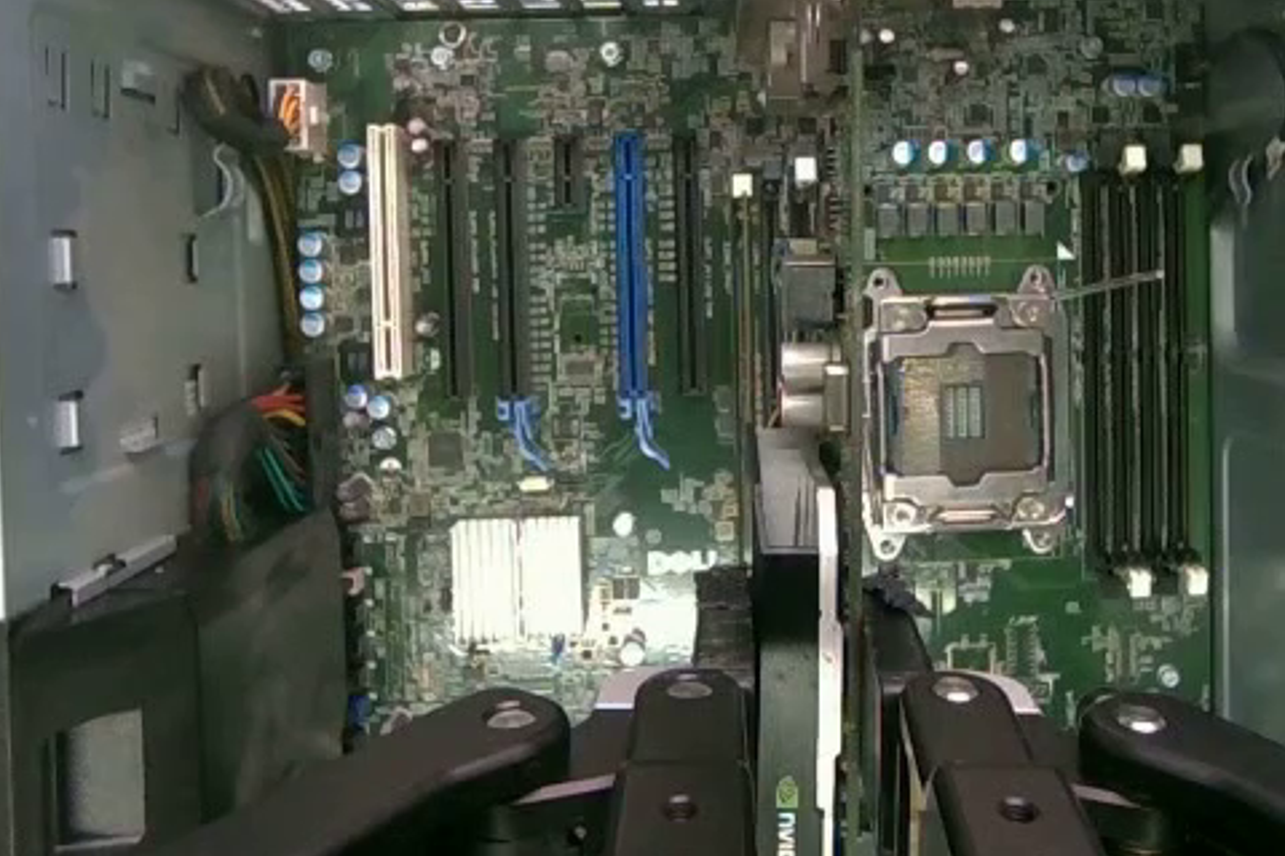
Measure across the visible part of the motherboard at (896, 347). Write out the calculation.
Physical size ≈ 30.6 cm
Opposite edges: (335, 386), (1203, 326)
Size in pixels = sqrt((1203 - 335)^2 + (386 - 326)^2) = 870 px
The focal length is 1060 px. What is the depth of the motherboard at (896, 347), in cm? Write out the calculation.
Distance from the camera = focal length * physical size / size in pixels = 1060 * 30.6 / 870 = 37.3 cm
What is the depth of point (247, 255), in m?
0.341
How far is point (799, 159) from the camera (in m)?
0.351
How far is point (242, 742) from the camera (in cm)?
27.2
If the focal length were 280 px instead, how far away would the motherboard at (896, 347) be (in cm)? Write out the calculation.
Distance from the camera = focal length * physical size / size in pixels = 280 * 30.6 / 870 = 9.8 cm
